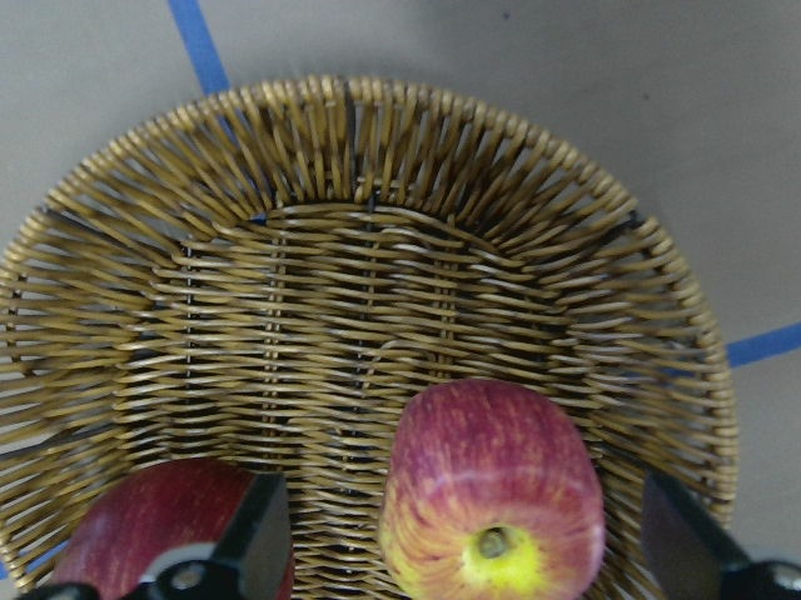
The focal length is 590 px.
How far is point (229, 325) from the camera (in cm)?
21.9
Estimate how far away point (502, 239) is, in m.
0.204
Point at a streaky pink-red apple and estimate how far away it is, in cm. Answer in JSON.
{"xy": [493, 505], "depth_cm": 15.6}
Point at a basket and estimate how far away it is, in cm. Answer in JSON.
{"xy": [288, 255], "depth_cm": 21.5}
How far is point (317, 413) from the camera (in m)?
0.225
